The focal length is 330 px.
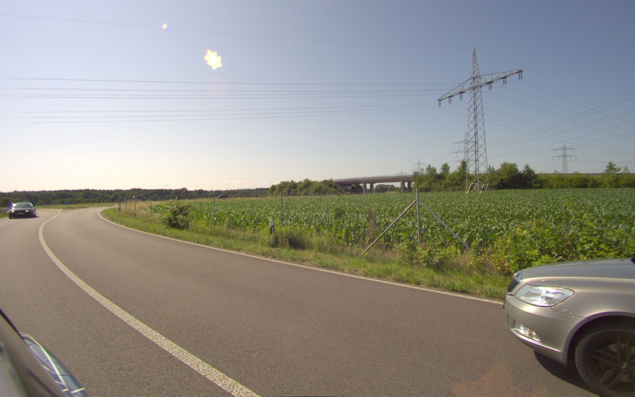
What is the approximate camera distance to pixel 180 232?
16552 millimetres

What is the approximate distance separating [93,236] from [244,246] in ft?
29.4

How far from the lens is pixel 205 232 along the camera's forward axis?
1545cm

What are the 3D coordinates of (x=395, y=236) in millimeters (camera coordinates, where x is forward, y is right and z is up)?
(12426, 3101, -1433)

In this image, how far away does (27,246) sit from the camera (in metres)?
11.8

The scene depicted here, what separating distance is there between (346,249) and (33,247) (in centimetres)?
1079

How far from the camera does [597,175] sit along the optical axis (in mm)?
78092

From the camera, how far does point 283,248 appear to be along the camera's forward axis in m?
10.5

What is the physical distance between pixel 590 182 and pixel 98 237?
9855 centimetres

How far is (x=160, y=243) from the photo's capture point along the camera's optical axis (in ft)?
41.2

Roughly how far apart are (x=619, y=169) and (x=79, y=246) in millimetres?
102463

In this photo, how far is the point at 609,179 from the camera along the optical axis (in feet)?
250

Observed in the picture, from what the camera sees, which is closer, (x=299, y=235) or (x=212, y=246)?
(x=299, y=235)

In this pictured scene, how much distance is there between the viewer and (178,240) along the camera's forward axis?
14005 millimetres

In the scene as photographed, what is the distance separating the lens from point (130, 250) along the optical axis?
1074cm

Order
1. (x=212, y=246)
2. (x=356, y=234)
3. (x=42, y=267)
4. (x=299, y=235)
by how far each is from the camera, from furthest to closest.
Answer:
(x=356, y=234) → (x=212, y=246) → (x=299, y=235) → (x=42, y=267)

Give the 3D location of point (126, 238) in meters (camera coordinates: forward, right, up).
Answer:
(14.58, -8.22, -1.74)

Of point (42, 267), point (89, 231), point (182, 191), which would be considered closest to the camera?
point (42, 267)

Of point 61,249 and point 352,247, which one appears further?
point 61,249

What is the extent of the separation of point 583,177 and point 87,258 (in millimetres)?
100297

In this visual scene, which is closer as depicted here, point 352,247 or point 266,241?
point 352,247

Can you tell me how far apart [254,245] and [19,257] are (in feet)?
21.9

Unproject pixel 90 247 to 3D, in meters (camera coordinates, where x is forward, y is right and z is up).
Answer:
(11.31, -7.61, -1.67)
